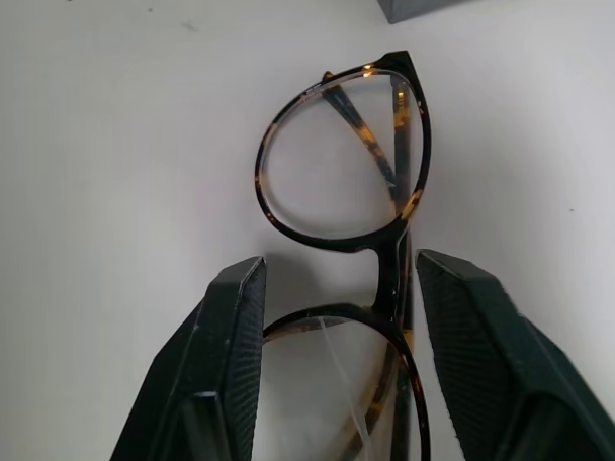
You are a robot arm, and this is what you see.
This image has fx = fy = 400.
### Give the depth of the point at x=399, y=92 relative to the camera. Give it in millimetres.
124 millimetres

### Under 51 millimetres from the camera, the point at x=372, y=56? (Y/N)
N

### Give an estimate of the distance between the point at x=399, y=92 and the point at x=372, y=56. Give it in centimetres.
1.4 centimetres

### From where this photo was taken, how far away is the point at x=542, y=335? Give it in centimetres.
6.6 centimetres

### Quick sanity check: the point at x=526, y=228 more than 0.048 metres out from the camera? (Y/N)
Y

